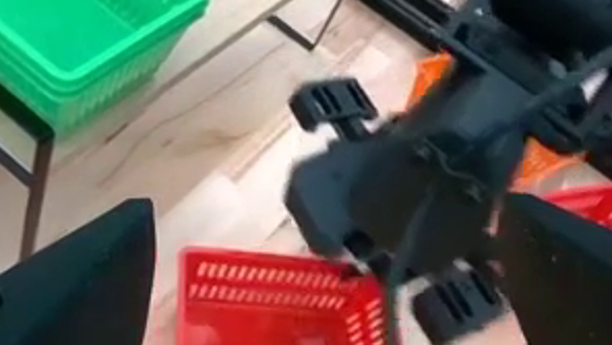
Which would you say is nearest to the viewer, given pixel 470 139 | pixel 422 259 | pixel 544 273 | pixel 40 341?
pixel 40 341

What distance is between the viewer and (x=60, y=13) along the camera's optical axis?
38.3 cm

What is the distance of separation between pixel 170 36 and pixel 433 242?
0.581ft

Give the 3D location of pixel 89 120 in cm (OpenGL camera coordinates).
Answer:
(-11.8, 2.8, -35.7)

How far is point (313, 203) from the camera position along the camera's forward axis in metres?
0.343

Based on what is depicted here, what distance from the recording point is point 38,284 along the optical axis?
74 millimetres

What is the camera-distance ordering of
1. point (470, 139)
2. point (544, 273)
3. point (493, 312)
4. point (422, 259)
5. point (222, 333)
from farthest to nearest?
point (222, 333), point (493, 312), point (422, 259), point (470, 139), point (544, 273)

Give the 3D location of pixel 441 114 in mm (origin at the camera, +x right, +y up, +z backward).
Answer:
(59, 26, -298)

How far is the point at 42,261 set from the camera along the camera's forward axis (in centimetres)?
8.0

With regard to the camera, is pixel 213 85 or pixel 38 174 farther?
pixel 213 85

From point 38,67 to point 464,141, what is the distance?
188 millimetres

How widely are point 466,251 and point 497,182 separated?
41mm

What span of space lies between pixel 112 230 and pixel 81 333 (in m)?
0.018

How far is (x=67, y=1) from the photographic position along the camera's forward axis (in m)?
0.389

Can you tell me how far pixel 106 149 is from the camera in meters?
0.546

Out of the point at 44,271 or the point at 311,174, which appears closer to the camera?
the point at 44,271

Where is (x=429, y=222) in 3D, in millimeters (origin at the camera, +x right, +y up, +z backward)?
(54, -22, -308)

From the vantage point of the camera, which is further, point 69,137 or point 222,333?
point 222,333

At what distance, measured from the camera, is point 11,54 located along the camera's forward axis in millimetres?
292

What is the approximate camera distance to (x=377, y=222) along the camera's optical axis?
0.326 m

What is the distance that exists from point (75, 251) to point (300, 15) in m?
0.689

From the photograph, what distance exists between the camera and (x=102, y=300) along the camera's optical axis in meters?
0.082

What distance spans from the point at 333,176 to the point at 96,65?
0.130 meters
